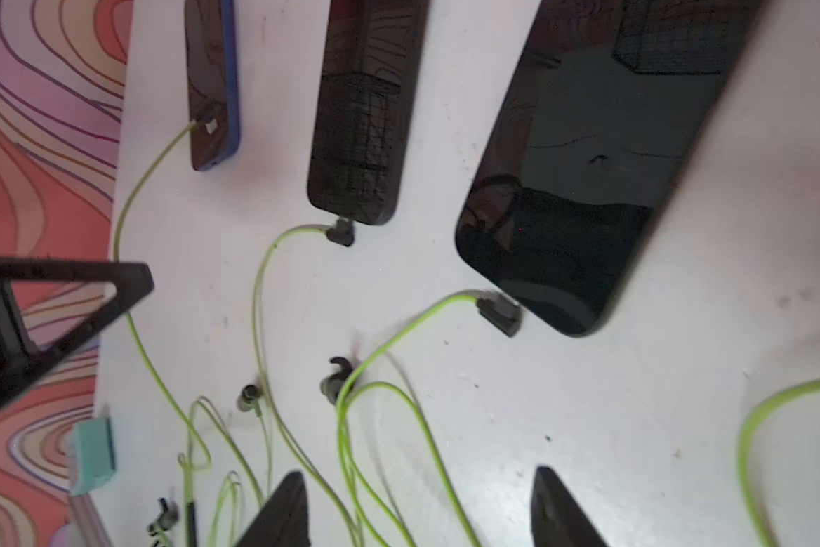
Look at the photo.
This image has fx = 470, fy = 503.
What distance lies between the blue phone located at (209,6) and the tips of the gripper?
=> 39.7 centimeters
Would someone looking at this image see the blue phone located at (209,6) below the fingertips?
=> no
